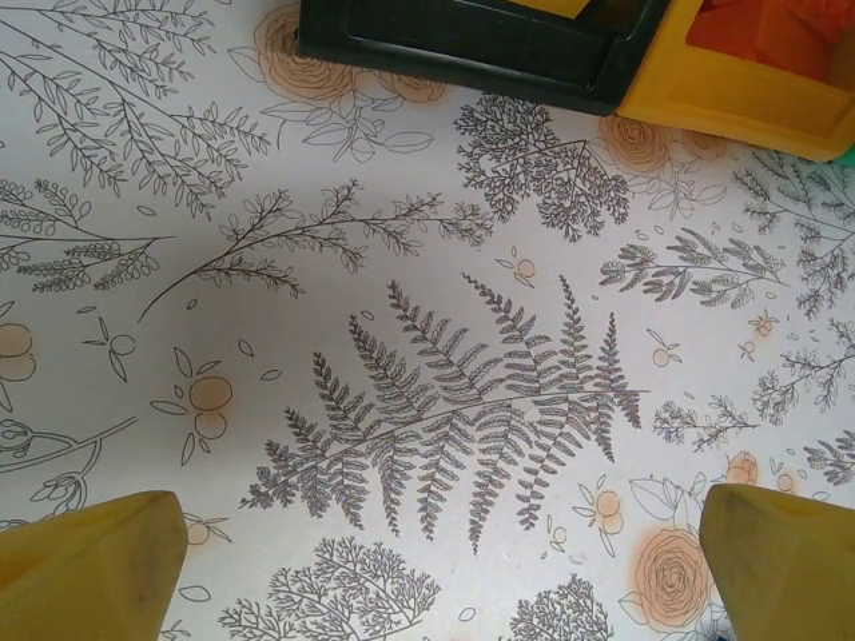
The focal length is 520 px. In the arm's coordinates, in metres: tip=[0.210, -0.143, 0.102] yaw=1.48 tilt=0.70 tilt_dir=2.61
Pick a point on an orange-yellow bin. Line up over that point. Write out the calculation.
Orange-yellow bin: pixel (690, 87)
Where the gripper would land: (349, 465)
Gap right in the image ≈ 0.120 m
Gap up in the image ≈ 0.138 m
Image right, in the arm's axes = (cos(yaw), sin(yaw)) = (cos(1.48), sin(1.48)) = (0.091, 0.996)
Image up, in the arm's axes = (-sin(yaw), cos(yaw)) = (-0.996, 0.091)
Move = gap right × image right + gap up × image up = 0.120 × (0.091, 0.996) + 0.138 × (-0.996, 0.091) = (-0.127, 0.132) m
Goal = tip + move = (0.210, -0.143) + (-0.127, 0.132) = (0.083, -0.011) m
Distance to move = √((-0.127)² + 0.132²) = 0.183 m
Lined up to begin with (within 0.02 m)? 0.183 ≥ 0.02, so no
